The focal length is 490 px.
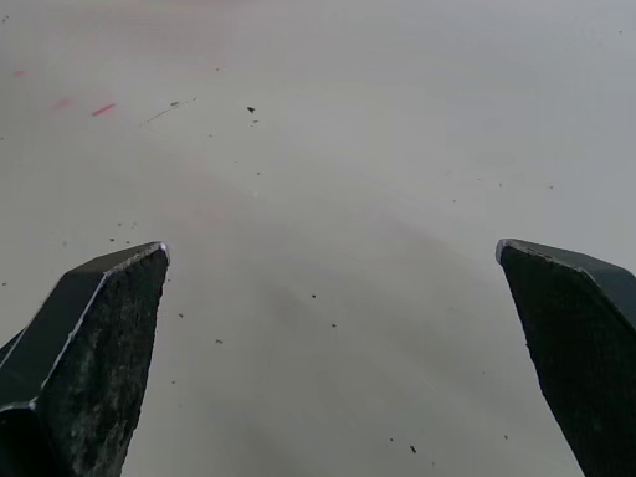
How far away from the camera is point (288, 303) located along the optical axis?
14.3cm

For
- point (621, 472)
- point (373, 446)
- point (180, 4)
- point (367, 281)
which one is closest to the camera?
point (621, 472)

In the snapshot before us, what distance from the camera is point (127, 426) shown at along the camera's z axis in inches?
2.98

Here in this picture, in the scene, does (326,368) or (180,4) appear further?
(180,4)

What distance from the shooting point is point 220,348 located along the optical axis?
0.127 meters

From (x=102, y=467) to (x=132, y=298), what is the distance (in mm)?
26

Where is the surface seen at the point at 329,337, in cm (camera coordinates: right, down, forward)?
(0.3, 2.7, 13.6)

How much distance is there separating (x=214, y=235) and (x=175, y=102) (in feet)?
0.263

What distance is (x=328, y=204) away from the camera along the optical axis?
0.564ft

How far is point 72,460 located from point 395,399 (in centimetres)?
7.9

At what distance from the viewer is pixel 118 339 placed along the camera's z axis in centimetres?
7.3

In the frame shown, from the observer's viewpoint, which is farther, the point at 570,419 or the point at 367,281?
the point at 367,281

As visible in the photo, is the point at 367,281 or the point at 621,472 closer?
the point at 621,472

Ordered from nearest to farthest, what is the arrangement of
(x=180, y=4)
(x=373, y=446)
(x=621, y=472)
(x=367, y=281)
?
(x=621, y=472), (x=373, y=446), (x=367, y=281), (x=180, y=4)

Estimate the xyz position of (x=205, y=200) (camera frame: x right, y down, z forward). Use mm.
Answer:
(-40, -13, 170)

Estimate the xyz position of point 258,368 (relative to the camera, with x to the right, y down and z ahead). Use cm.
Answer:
(-1.5, 3.3, 12.6)

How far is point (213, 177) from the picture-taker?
0.178 m

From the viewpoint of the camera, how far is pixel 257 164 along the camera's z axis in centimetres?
18.4

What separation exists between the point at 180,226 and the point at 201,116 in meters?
0.063

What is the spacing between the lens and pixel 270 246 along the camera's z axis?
0.158 m

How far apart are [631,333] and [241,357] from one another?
0.088 m

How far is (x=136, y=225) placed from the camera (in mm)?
159
